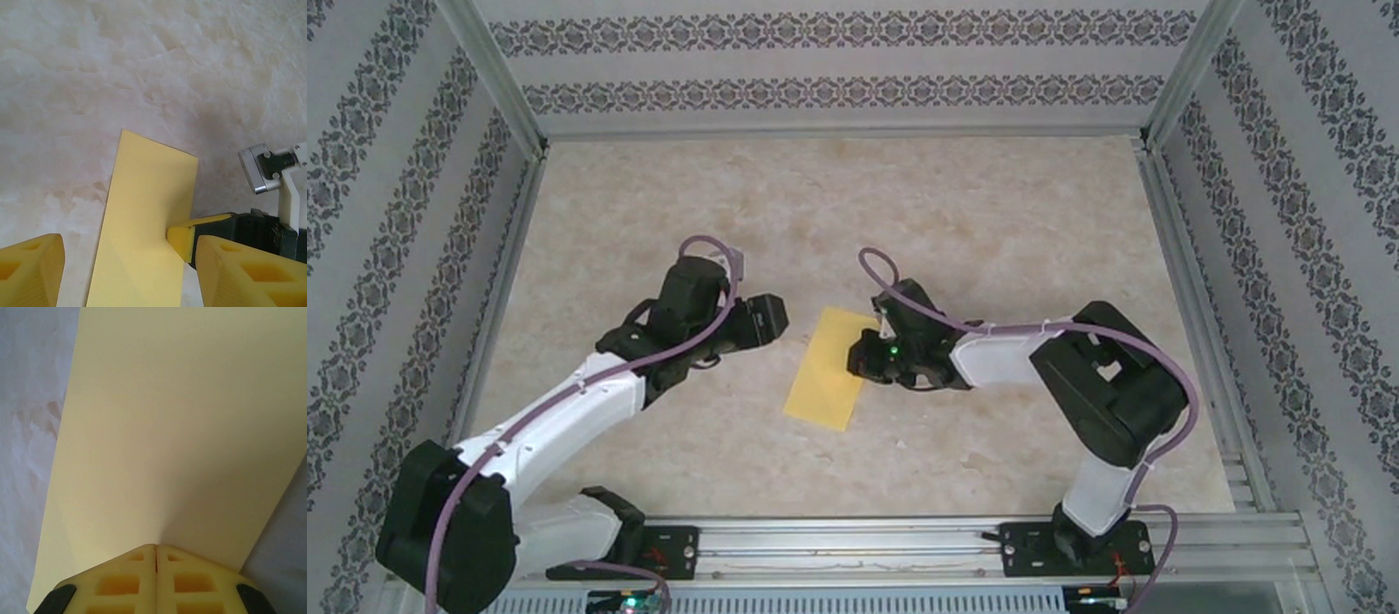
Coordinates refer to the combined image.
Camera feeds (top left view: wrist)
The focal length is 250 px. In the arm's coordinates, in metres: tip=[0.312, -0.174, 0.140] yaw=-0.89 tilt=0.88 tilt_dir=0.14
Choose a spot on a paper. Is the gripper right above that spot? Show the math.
Paper: at (145, 211)
Where the gripper would land: (44, 235)
Error right in the image ~ 0.094 m
Error up in the image ~ 0.021 m
Image right, in the arm's axes = (cos(yaw), sin(yaw)) = (cos(-0.89), sin(-0.89)) = (0.629, -0.777)
Image up, in the arm's axes = (-sin(yaw), cos(yaw)) = (0.777, 0.629)
Move = error right * image right + error up * image up = 0.094 * (0.629, -0.777) + 0.021 * (0.777, 0.629) = (0.075, -0.060) m
Goal = tip + move = (0.312, -0.174) + (0.075, -0.060) = (0.387, -0.234) m
Length of the move = sqrt(0.075**2 + (-0.060)**2) = 0.096 m
Lined up (within 0.02 m)? 0.096 >= 0.02, so no
